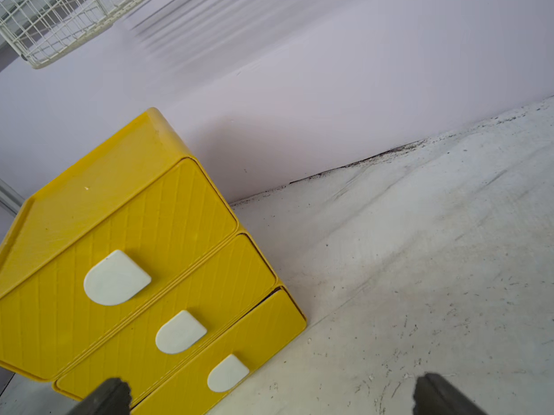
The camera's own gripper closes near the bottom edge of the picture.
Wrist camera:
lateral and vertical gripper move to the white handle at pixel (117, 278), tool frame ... left by 4.1 in, then down by 1.4 in
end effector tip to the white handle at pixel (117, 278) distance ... 5.9 in
